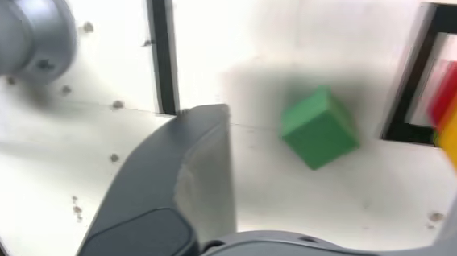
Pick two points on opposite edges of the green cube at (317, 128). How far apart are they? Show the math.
Physical span ≈ 5.0 cm
Endpoints: (299, 102), (337, 157)
Apparent span = √((337 - 299)² + (157 - 102)²) = 67 px
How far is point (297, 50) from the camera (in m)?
0.229
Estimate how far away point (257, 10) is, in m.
0.219
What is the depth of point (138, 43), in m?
0.249
